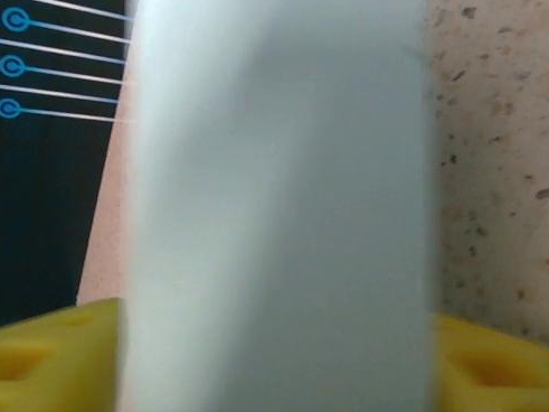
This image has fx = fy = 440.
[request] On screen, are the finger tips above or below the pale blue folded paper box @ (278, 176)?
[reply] below
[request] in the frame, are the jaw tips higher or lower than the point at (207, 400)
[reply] higher
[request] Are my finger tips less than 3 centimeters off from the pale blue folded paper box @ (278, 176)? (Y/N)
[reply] N
